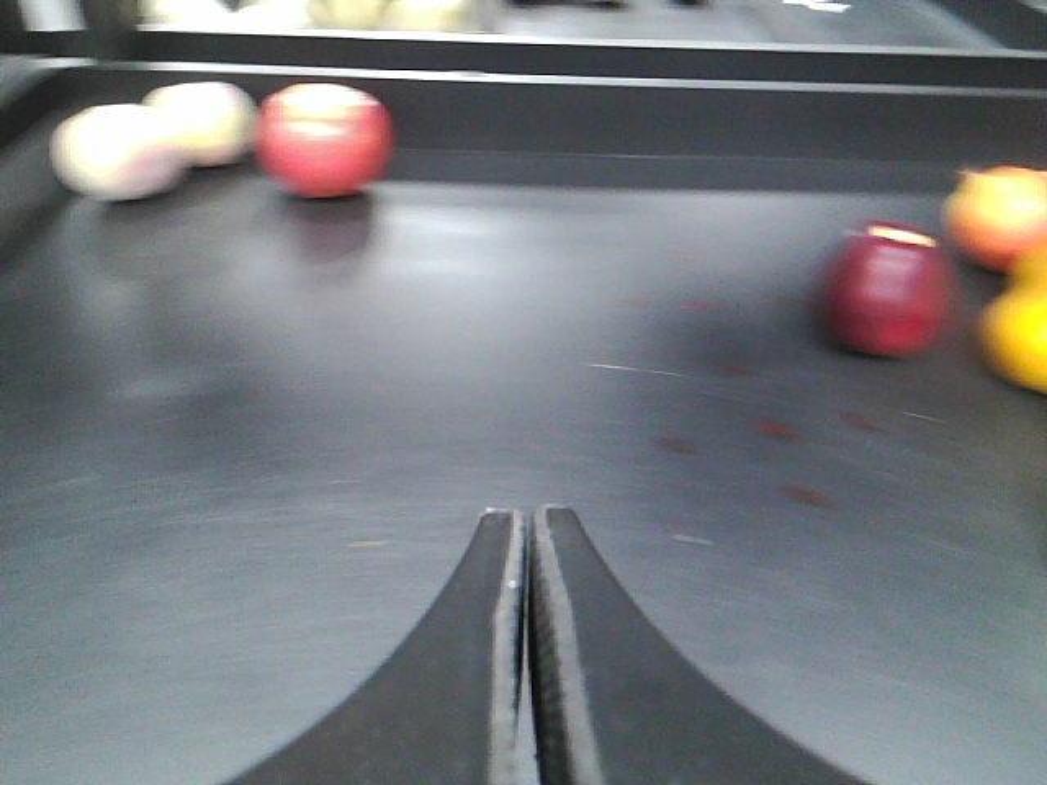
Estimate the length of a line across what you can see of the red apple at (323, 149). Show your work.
Real size ≈ 9.8 cm
Endpoints: (323, 84), (323, 197)
Size in pixels = 197 - 84 = 113 px
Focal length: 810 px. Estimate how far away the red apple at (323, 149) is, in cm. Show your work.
Distance = focal length · real size / size in pixels = 810 · 9.8 / 113 = 70.2 cm
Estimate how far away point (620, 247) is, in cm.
67.7
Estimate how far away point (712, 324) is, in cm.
58.5
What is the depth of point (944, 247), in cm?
69.1
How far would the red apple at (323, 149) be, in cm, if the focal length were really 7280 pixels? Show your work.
Distance = focal length · real size / size in pixels = 7280 · 9.8 / 113 = 631.4 cm
